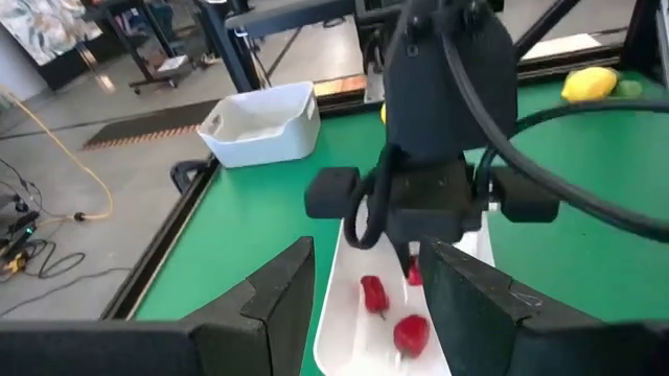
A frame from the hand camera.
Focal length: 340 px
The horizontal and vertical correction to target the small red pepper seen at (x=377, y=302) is 2.8 cm right and 15.7 cm down.
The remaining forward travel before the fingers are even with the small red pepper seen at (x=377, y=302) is 17.3 cm.
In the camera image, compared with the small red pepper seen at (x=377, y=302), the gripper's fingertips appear higher.
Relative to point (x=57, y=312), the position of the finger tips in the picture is higher.
